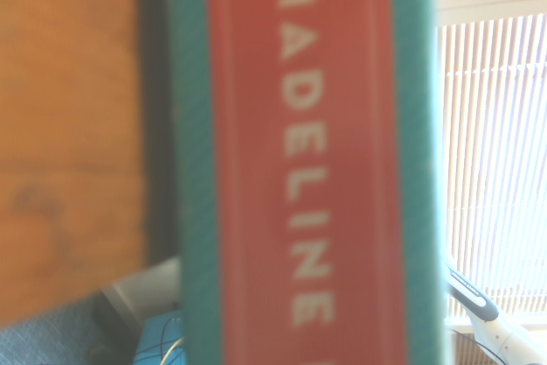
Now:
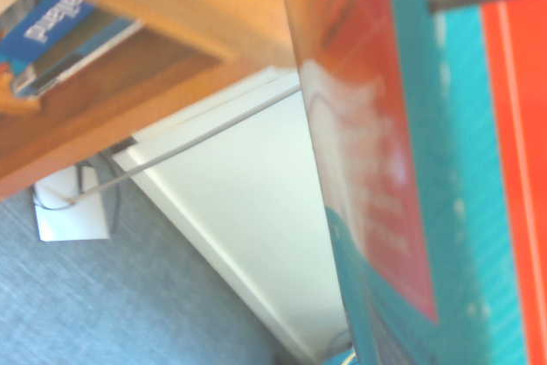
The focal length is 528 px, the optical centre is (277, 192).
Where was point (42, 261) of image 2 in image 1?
out of view
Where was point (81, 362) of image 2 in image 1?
out of view
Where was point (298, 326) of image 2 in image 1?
[126, 282]
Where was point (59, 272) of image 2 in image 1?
out of view
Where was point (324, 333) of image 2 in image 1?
[151, 292]
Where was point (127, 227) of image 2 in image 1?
out of view
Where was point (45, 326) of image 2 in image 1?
out of view
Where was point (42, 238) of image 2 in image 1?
out of view
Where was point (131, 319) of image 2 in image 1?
out of view
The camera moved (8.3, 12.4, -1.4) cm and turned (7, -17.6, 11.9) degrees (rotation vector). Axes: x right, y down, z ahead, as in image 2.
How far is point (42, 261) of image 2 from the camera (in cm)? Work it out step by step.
Same point in image 1: out of view, so can't triangulate
Depth by eye ≈ 129.9 cm
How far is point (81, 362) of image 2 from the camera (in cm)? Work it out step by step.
Same point in image 1: out of view, so can't triangulate
Depth by eye ≈ 132.0 cm
